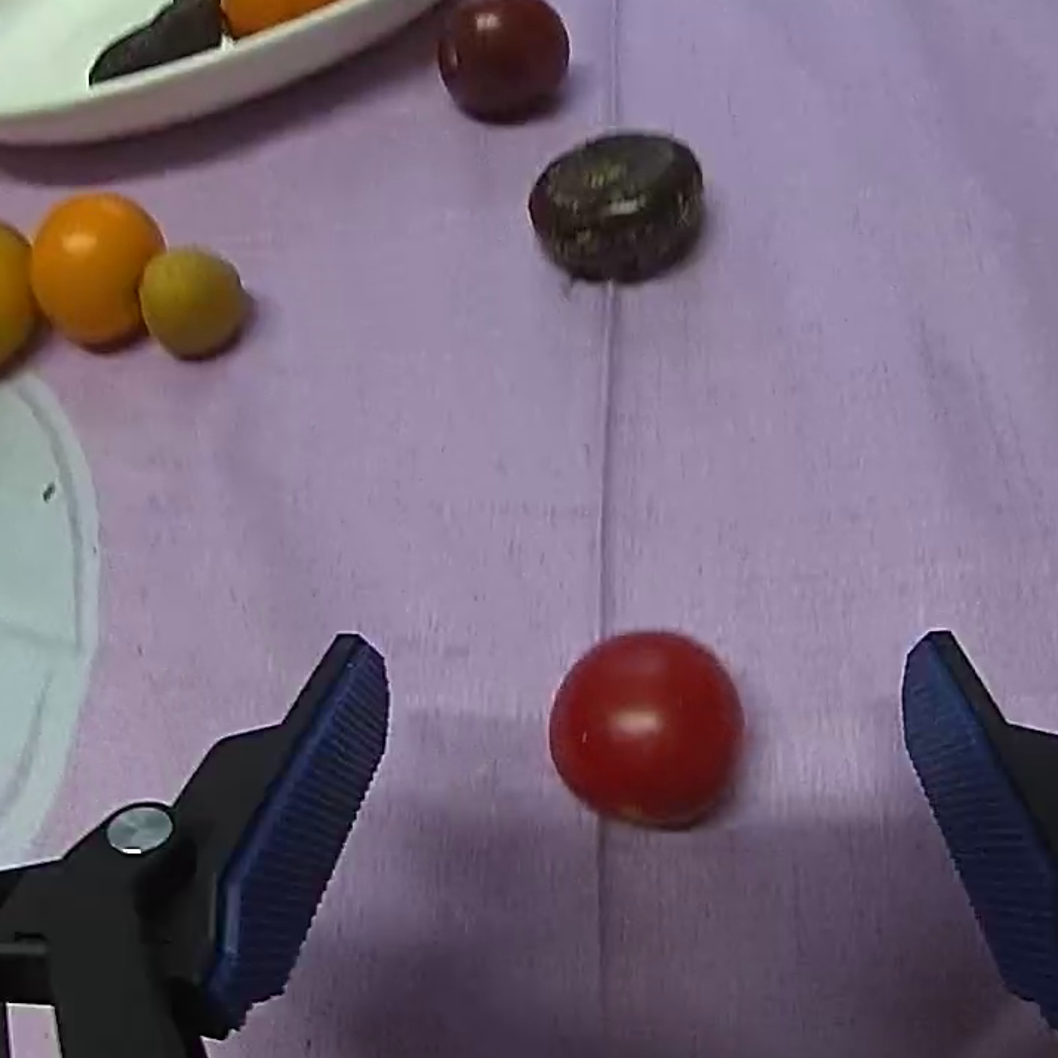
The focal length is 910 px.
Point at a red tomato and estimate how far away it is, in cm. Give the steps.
Position in the image: (646, 716)
Edges: (551, 713), (740, 740)
Size in pixels = √((740 − 551)² + (740 − 713)²) = 191 px
True size ≈ 2.9 cm
Distance = focal length × true size / size in pixels = 910 × 2.9 / 191 = 13.8 cm
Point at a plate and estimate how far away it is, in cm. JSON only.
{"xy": [5, 61], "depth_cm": 29.4}
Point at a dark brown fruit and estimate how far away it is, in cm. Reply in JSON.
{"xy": [507, 42], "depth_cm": 24.1}
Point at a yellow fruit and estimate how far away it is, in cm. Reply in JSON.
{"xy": [194, 303], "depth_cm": 18.9}
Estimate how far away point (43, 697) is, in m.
0.147
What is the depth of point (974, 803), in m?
0.089
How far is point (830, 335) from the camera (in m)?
0.201
